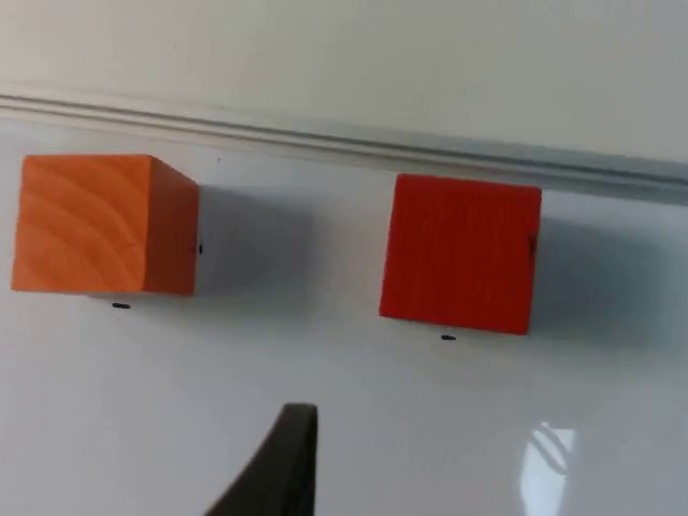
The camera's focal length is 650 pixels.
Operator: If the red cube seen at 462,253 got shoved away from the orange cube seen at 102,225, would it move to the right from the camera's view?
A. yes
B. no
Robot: A. yes
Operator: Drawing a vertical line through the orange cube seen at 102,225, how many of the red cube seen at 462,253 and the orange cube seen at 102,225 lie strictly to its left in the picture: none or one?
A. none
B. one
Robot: A. none
